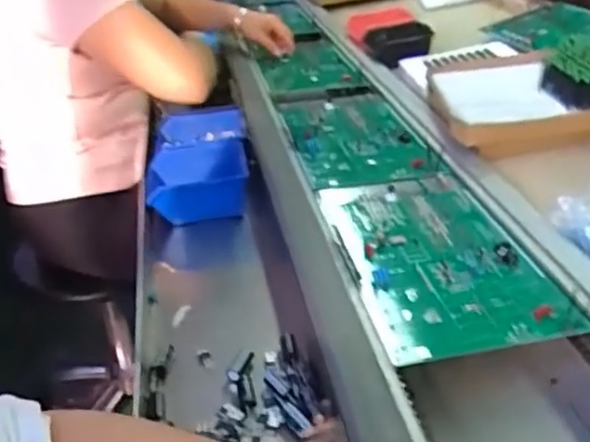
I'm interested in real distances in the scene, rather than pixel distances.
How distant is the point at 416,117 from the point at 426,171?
23.2cm

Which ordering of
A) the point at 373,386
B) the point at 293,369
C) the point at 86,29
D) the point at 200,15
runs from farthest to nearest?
the point at 200,15
the point at 86,29
the point at 293,369
the point at 373,386

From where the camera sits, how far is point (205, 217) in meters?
0.84

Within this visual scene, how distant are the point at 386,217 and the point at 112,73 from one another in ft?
1.91

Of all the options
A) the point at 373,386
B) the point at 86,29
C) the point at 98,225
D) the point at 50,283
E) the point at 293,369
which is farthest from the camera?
the point at 50,283

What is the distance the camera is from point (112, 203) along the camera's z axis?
1.09 meters

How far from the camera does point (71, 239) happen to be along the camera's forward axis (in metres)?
1.13

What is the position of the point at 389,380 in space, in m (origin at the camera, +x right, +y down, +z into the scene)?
(0.073, 0.123, 0.473)

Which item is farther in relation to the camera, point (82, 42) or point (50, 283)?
point (50, 283)

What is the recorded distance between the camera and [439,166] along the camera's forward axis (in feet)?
2.66

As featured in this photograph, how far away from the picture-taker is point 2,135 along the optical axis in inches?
43.26

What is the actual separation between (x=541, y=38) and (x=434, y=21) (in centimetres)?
53.0

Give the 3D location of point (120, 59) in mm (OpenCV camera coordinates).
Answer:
(-283, -262, 1022)

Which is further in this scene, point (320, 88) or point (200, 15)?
point (200, 15)

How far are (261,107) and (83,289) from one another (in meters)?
0.52

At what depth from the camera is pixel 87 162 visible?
1.10 m

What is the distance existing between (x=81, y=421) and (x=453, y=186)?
1.841 feet

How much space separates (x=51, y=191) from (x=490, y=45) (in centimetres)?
86.0

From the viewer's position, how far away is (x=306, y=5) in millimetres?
1931

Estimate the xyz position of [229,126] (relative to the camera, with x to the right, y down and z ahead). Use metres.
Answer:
(-0.106, -0.155, 1.023)

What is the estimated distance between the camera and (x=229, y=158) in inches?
34.56

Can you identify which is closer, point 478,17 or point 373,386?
point 373,386

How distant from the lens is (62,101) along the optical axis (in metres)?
1.09
